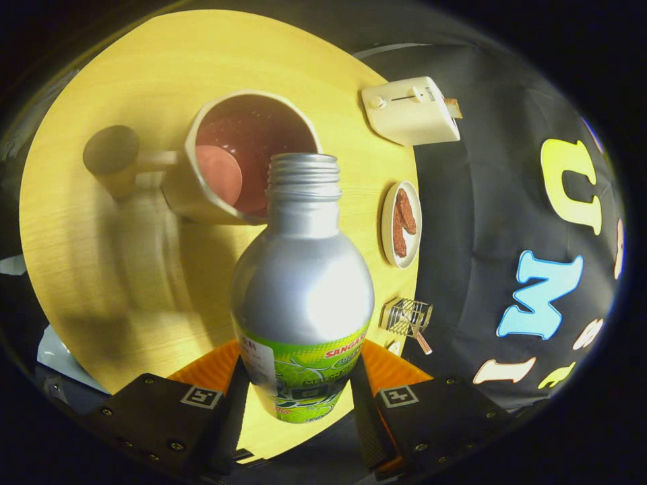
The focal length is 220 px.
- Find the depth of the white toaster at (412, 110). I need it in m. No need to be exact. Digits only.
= 0.30
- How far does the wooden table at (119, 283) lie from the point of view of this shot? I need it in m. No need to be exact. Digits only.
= 0.13
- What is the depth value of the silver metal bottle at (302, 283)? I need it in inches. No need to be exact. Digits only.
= 3
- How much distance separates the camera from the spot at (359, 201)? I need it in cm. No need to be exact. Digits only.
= 35
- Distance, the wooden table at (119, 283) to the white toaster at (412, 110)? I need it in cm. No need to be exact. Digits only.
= 49
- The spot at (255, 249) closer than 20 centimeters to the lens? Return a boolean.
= True
